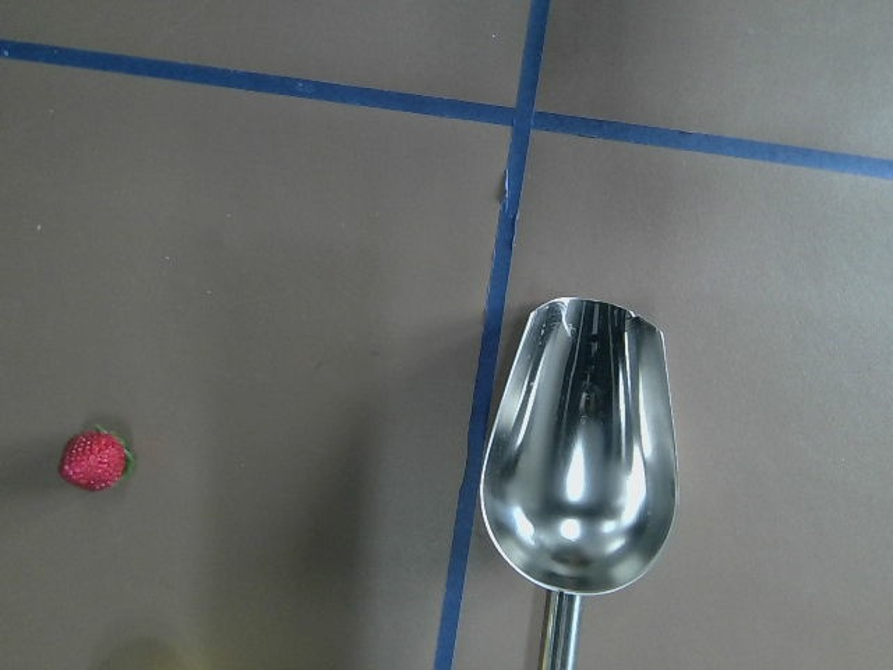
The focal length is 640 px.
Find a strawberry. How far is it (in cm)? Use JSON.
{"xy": [96, 461], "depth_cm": 33.6}
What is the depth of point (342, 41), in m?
0.349
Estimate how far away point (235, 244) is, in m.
0.353
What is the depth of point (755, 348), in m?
0.352
